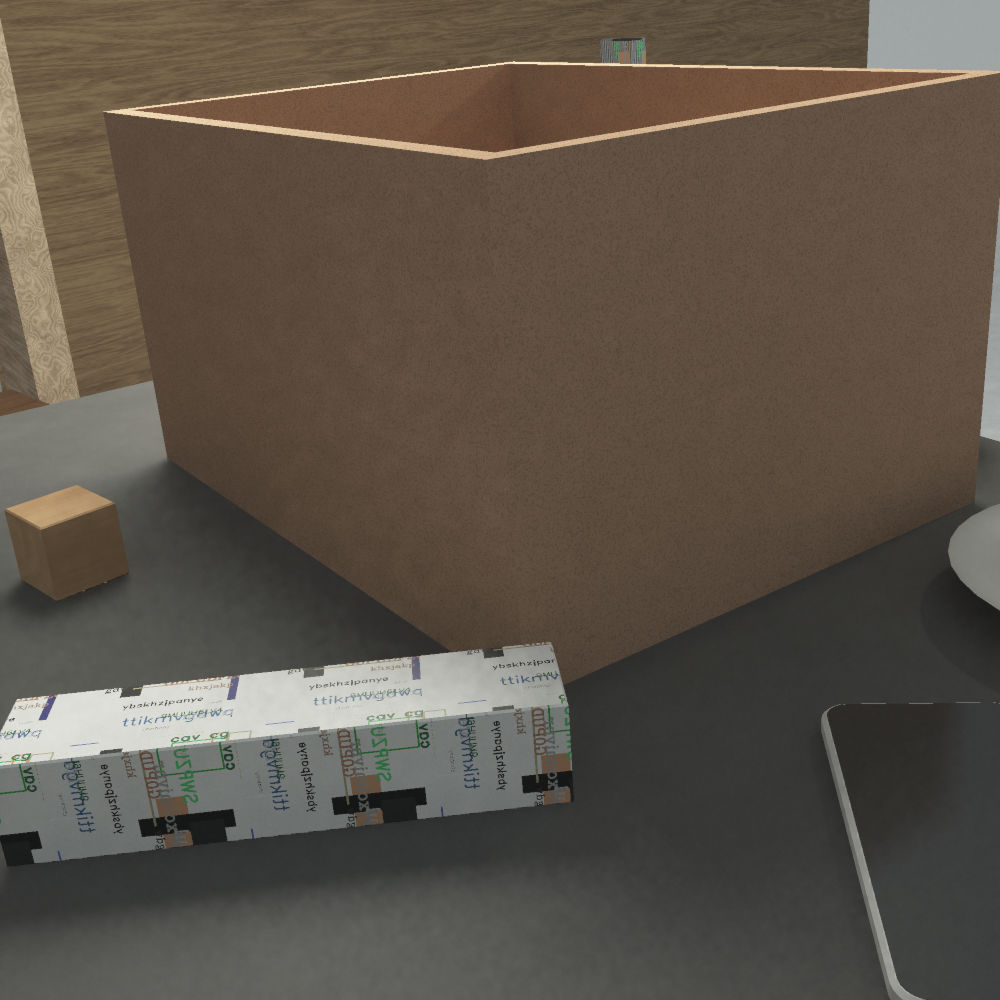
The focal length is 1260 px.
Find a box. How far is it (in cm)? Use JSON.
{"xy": [283, 753], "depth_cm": 43.7}
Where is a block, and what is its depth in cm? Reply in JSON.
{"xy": [67, 542], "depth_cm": 63.7}
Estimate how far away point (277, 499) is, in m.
0.69
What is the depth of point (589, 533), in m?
0.52
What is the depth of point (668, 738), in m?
0.49
